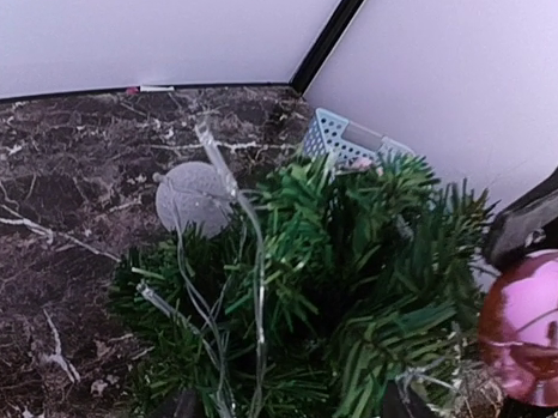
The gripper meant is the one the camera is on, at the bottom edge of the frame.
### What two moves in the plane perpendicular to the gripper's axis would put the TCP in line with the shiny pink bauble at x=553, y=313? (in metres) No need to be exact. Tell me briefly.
Shift 0.07 m to the right and 0.02 m up.

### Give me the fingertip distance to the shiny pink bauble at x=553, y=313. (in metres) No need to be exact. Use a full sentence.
Measured from the fingertips, the shiny pink bauble at x=553, y=313 is 0.07 m away.

